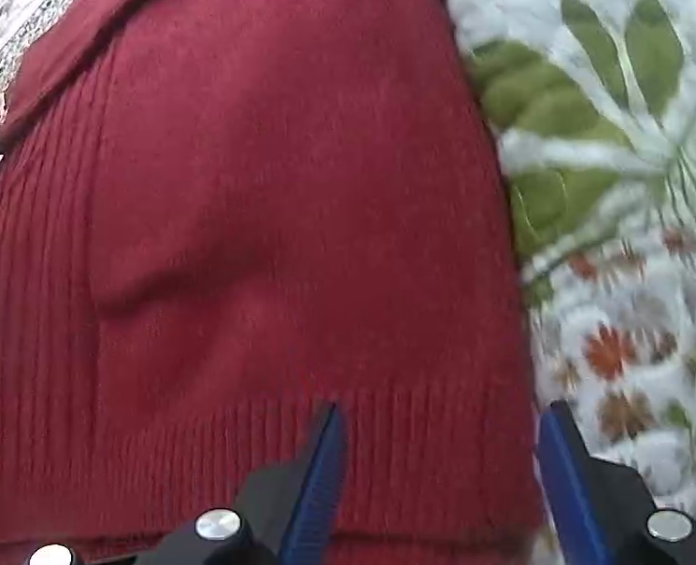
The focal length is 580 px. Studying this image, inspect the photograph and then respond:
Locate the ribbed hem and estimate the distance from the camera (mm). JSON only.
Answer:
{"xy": [367, 469], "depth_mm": 174}

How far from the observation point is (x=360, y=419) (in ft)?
0.593

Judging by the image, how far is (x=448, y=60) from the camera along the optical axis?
0.178 metres

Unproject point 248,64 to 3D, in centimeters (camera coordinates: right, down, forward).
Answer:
(-5.1, -10.5, 26.3)

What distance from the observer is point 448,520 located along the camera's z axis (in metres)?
0.154

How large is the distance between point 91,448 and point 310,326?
15.8cm

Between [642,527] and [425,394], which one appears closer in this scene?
[642,527]

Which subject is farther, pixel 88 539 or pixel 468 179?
pixel 88 539

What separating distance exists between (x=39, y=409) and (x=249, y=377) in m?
0.183

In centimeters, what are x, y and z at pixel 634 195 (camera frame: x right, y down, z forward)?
(7.3, -2.3, 13.3)

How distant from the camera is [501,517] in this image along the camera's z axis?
145mm

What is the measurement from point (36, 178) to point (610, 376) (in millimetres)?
415

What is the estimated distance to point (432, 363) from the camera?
168 mm

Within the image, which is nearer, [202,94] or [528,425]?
[528,425]

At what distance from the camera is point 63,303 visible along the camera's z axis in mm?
315

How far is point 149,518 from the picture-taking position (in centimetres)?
22.9

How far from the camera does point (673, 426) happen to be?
0.378 ft

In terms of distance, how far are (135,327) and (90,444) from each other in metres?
0.070
